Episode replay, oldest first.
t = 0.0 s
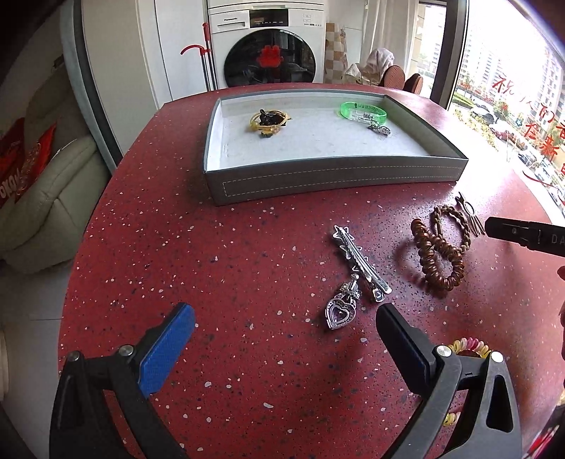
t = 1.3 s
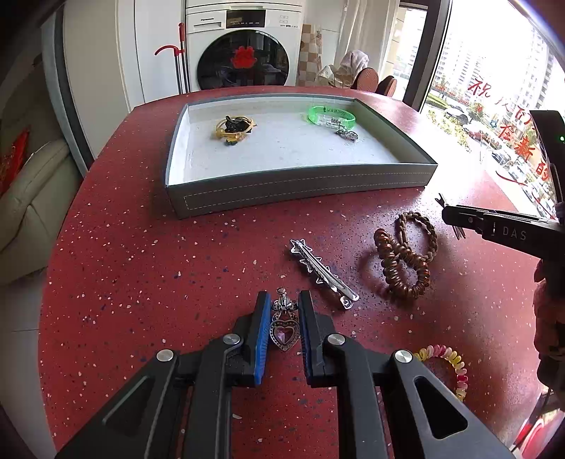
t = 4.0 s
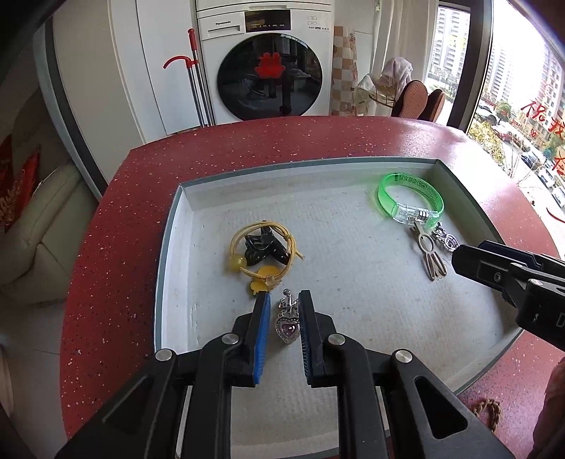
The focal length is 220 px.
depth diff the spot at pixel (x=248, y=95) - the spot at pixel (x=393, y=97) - 181 millimetres
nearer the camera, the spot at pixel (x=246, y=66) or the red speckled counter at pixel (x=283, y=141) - the red speckled counter at pixel (x=283, y=141)
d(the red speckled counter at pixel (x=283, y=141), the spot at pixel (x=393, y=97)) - 748 millimetres
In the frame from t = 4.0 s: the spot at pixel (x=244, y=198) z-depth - 201 millimetres
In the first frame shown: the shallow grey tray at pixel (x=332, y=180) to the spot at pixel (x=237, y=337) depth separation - 61 millimetres
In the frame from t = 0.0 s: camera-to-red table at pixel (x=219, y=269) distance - 146 millimetres
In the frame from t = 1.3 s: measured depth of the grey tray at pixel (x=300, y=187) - 183 millimetres
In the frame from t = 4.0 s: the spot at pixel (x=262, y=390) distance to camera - 112 millimetres
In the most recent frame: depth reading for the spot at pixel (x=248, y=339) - 78 millimetres
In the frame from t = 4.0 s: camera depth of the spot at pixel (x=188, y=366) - 66 millimetres
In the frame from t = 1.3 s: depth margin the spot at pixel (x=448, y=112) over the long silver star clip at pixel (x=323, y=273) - 2822 millimetres
